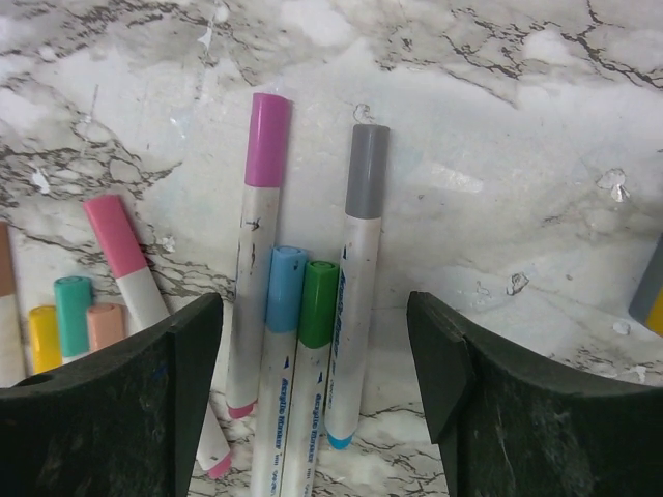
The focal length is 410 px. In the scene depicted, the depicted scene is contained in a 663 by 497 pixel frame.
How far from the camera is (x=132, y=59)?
0.467 feet

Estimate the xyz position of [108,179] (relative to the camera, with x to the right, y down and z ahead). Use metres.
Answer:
(-0.086, -0.027, 0.154)

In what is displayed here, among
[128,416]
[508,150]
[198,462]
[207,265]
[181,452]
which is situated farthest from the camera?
[198,462]

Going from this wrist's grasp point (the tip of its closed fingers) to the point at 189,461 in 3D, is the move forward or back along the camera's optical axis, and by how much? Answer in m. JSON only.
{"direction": "back", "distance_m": 0.037}

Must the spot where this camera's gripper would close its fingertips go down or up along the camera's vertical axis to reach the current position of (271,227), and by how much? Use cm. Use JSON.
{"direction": "up", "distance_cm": 2.7}

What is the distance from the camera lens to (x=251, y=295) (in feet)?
0.491

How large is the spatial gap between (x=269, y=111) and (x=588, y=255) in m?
0.120

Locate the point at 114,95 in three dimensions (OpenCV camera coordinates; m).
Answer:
(-0.079, -0.056, 0.146)

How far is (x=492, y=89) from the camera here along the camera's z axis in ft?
0.434

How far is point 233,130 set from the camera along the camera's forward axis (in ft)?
0.474

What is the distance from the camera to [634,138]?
5.17 inches

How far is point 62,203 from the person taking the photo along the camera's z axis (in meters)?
0.158

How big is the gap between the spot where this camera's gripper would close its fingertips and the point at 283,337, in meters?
0.019

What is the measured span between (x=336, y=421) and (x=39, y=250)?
138 mm

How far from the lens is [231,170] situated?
14.8 centimetres

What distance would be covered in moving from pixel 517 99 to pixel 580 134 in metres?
0.024

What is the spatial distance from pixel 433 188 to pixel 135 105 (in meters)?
0.111

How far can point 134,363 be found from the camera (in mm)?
83

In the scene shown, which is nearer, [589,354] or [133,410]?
[133,410]

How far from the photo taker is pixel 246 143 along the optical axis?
145 mm

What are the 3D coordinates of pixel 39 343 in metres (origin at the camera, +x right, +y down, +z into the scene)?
(-0.119, 0.038, 0.164)

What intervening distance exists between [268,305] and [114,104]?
0.092 meters

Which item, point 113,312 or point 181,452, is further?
point 113,312

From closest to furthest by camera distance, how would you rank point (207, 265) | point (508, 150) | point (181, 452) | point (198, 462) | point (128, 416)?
point (128, 416) < point (181, 452) < point (508, 150) < point (207, 265) < point (198, 462)

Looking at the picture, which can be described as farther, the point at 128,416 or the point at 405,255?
the point at 405,255

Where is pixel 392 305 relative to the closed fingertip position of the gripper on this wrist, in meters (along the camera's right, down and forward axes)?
(0.029, 0.003, 0.004)

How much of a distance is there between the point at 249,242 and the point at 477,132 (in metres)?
0.086
